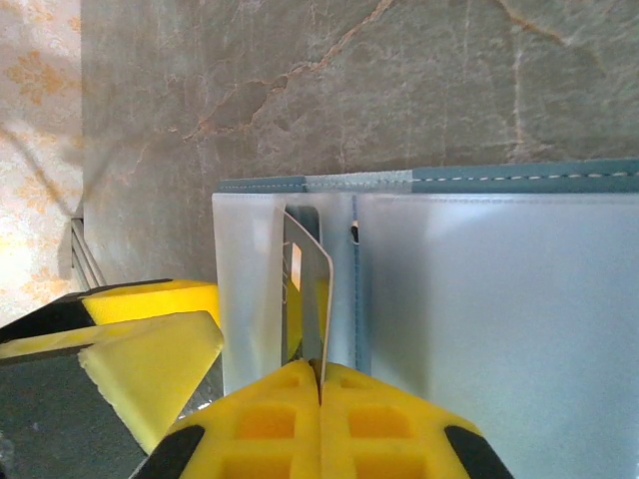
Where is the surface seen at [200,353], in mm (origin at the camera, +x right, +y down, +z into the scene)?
(-40, 38, 126)

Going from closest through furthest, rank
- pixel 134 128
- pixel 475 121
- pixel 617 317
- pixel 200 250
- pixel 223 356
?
pixel 617 317 < pixel 475 121 < pixel 223 356 < pixel 200 250 < pixel 134 128

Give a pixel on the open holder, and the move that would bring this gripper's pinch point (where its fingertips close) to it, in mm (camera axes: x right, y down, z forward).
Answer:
(499, 180), offset (34, -46, -18)

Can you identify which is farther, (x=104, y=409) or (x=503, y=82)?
(x=104, y=409)

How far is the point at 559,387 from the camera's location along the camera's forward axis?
6.7 cm

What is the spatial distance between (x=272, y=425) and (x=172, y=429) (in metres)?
0.018

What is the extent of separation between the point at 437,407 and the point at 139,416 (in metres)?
0.084

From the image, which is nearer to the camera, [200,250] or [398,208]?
[398,208]

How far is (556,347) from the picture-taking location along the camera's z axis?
0.219ft

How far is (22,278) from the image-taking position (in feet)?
1.755

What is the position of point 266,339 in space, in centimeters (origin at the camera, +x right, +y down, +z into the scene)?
(-1.9, 3.4, 12.8)

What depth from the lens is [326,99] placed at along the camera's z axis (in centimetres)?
11.7

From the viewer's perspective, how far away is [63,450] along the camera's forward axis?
0.343 ft

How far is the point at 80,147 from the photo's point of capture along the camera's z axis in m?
0.516

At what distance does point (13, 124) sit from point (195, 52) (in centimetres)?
42.0

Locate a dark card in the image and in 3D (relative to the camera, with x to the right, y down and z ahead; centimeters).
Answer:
(305,289), at (-0.4, 1.3, 9.5)

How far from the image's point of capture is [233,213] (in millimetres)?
143

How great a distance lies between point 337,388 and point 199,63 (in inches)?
6.62

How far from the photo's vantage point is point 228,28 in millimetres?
161
